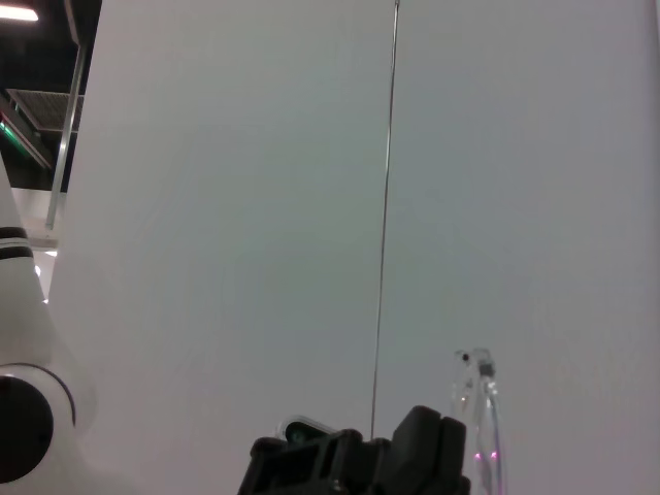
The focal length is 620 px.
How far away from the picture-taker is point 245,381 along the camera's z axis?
703 mm

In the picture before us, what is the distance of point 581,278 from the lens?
73.3 centimetres

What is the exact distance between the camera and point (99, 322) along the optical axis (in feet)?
2.338

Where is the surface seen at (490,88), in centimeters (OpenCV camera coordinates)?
(18.7, -19.6, 76.6)

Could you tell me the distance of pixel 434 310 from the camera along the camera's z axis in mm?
723

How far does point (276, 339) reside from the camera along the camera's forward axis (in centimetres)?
71.3

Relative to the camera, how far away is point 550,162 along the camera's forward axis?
0.754m

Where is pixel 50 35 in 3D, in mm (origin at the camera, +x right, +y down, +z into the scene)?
(-1247, -928, 2739)

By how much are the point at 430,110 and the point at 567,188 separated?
0.188 meters

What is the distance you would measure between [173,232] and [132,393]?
187mm

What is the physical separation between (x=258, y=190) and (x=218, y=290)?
0.128 meters

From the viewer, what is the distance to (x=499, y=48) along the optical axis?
77.3cm

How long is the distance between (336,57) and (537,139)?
0.264 meters

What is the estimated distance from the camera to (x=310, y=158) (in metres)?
0.751
